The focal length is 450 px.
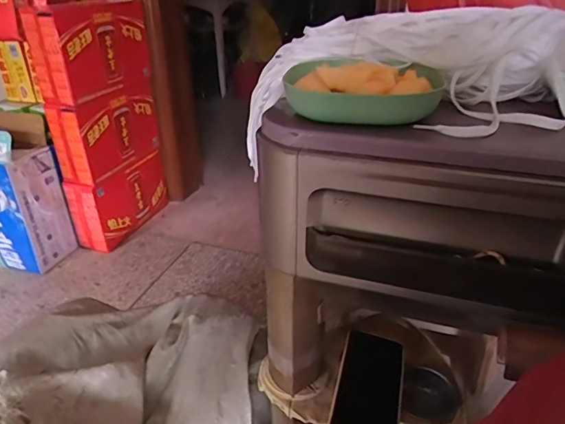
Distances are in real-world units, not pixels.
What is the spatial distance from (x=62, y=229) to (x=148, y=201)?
36.3 cm

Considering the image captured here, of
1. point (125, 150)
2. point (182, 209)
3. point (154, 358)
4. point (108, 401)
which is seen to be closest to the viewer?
point (108, 401)

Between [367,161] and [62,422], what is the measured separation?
62.9cm

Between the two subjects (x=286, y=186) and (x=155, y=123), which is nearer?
(x=286, y=186)

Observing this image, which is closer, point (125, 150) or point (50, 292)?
point (50, 292)

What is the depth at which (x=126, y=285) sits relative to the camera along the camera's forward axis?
58.80 inches

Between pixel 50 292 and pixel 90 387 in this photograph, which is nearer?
pixel 90 387

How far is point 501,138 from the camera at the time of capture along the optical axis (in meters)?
0.35

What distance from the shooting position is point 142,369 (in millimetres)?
772

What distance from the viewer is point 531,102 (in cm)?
44.9

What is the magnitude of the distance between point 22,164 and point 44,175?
0.378ft

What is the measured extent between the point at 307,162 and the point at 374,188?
0.196ft

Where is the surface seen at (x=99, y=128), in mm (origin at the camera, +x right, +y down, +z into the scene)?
(-617, -282, 1505)

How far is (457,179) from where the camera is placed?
1.123 feet

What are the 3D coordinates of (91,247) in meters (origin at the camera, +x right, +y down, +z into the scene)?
(-0.712, 0.132, 1.662)

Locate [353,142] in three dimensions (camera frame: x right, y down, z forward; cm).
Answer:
(5.8, -5.7, 36.6)

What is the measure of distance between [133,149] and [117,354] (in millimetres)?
1013

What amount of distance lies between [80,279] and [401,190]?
141.5 centimetres

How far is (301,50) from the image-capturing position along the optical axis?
1.694ft

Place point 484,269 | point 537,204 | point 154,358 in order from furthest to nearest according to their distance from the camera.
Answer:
point 154,358
point 484,269
point 537,204

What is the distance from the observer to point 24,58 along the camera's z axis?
4.988 ft

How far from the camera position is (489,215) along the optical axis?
13.77 inches

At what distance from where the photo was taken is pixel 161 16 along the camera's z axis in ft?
5.35
